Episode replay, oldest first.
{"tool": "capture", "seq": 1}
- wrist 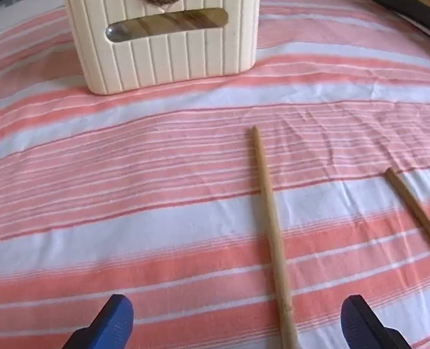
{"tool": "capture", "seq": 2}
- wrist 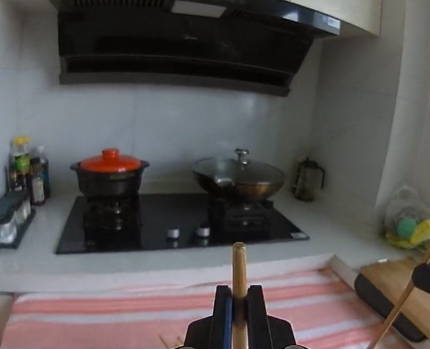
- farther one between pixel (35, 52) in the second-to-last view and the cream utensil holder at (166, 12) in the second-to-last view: pixel (35, 52) in the second-to-last view
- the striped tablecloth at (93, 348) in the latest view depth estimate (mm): 472
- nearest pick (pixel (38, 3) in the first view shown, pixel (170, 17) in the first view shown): pixel (170, 17) in the first view shown
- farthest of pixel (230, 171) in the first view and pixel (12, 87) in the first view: pixel (12, 87) in the first view
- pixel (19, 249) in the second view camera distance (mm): 680
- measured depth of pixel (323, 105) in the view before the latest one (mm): 233
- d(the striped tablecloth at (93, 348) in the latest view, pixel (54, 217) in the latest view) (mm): 552
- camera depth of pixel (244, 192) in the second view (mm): 900
